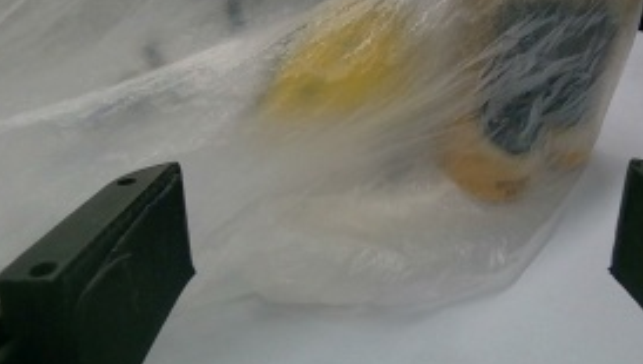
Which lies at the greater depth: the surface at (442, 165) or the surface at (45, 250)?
surface at (442, 165)
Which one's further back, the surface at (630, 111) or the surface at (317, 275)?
surface at (630, 111)
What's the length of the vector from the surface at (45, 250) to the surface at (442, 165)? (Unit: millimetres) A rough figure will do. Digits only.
218
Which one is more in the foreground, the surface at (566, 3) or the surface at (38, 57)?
surface at (38, 57)
